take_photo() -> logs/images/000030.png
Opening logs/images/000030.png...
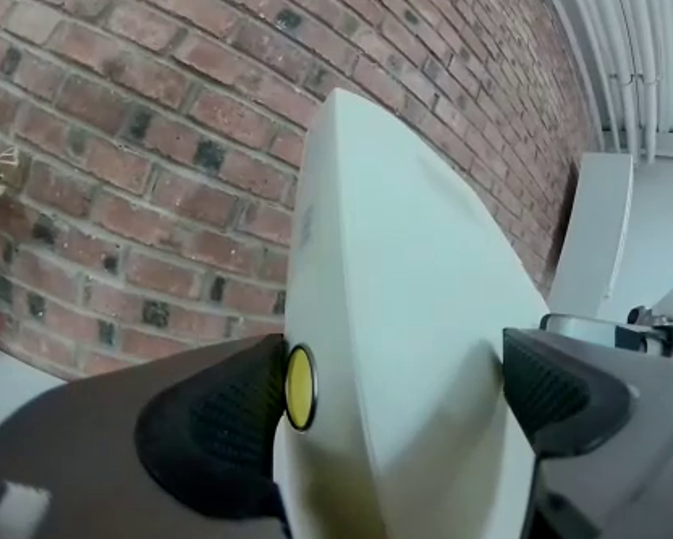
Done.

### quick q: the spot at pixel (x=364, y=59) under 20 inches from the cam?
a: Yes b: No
a

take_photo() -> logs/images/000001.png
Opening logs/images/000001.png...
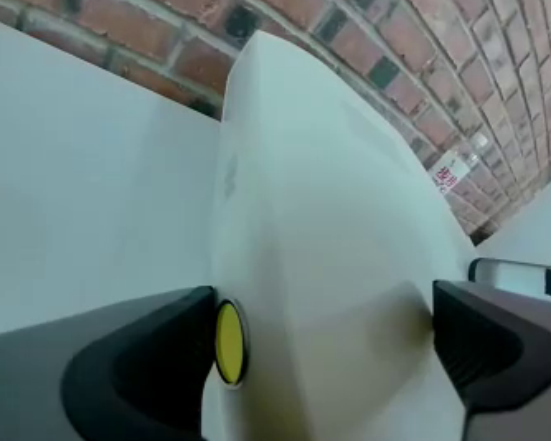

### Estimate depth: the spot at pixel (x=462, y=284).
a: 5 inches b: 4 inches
b

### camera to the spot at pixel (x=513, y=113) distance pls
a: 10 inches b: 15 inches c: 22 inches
b

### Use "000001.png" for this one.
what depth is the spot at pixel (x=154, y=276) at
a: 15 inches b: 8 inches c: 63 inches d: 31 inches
b

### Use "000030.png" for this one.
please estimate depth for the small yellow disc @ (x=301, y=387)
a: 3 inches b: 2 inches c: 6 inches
a

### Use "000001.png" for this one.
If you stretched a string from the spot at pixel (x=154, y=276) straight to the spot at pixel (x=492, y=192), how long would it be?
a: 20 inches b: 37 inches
b

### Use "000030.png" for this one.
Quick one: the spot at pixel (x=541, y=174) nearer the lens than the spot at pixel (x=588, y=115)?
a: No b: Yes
b

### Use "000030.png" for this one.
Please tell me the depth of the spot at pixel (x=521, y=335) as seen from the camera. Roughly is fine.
3 inches

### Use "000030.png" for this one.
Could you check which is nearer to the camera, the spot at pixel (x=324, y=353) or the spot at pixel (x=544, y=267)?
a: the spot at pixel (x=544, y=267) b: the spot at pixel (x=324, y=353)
b

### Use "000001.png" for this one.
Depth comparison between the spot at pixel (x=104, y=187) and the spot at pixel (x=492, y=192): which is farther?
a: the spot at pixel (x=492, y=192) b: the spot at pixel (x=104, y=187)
a

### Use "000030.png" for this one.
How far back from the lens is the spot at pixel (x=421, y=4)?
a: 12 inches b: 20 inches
a

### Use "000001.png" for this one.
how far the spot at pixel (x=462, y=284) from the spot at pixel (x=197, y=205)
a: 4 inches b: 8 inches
b

